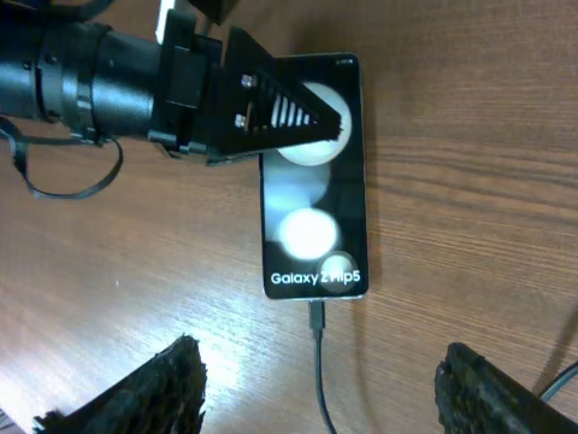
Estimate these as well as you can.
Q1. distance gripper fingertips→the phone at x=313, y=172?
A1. I estimate 18.3 centimeters.

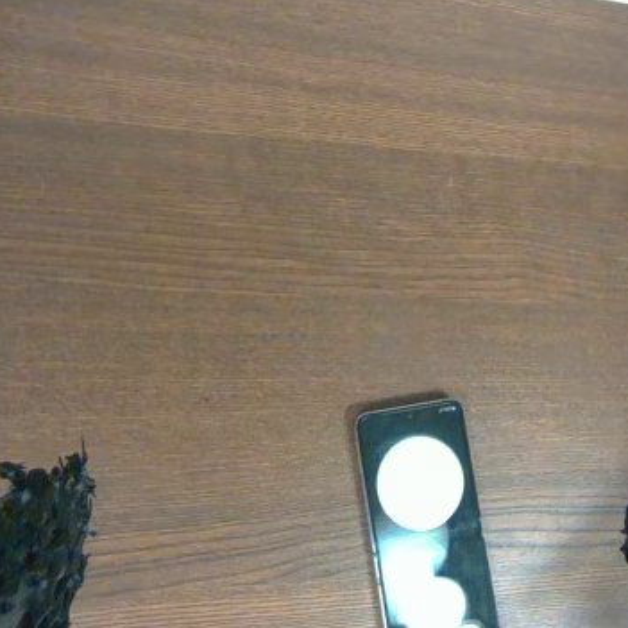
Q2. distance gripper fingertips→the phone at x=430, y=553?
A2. I estimate 29.4 centimeters.

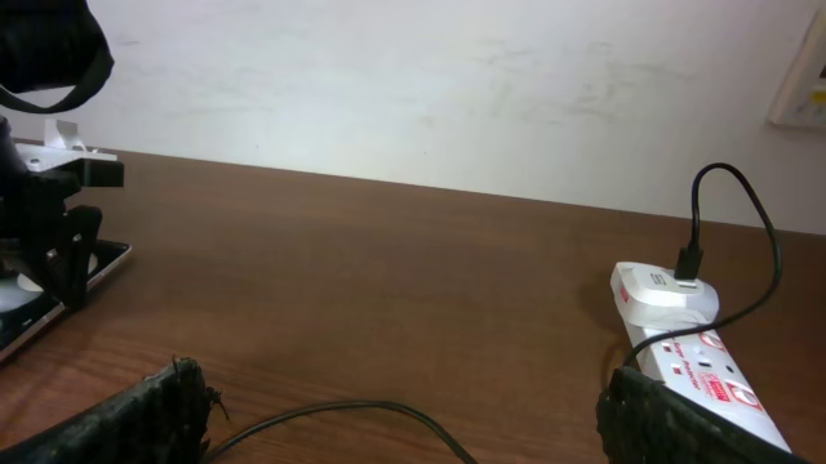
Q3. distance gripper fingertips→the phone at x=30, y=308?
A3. I estimate 37.0 centimeters.

